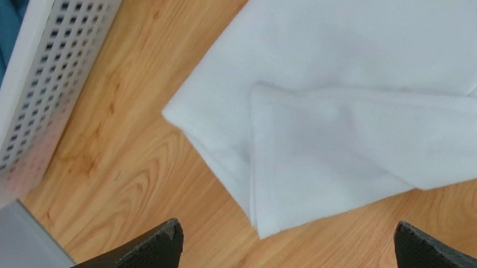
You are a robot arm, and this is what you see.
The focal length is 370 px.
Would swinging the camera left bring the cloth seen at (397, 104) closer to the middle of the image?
no

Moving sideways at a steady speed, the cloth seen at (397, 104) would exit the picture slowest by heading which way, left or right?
left

